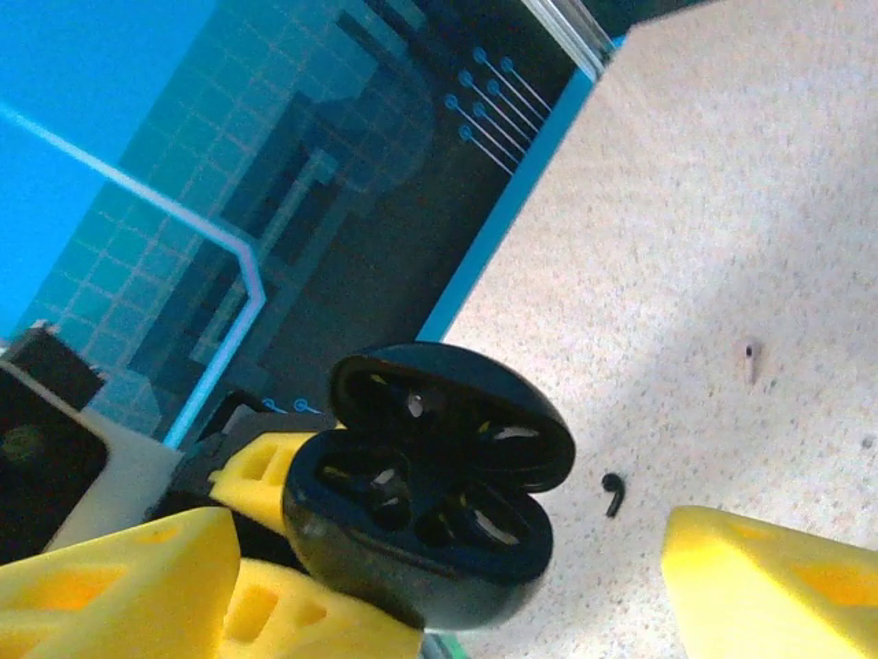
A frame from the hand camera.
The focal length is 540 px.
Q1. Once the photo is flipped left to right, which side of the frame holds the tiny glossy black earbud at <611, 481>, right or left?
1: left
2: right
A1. 1

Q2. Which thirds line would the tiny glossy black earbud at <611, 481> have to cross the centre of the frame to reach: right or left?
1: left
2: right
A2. 1

